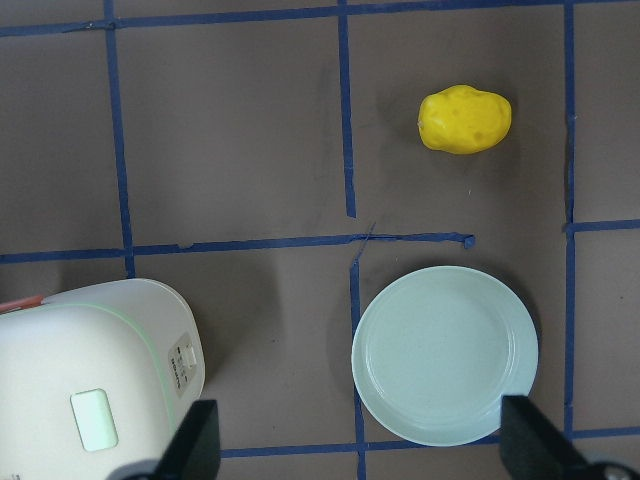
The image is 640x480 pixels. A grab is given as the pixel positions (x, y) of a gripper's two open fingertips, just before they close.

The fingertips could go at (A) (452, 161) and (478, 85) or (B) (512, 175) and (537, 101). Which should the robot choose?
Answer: A

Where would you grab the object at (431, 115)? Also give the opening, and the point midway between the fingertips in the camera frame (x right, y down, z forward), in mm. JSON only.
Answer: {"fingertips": [[449, 163], [473, 80]], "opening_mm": 85, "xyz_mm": [140, -119, 468]}

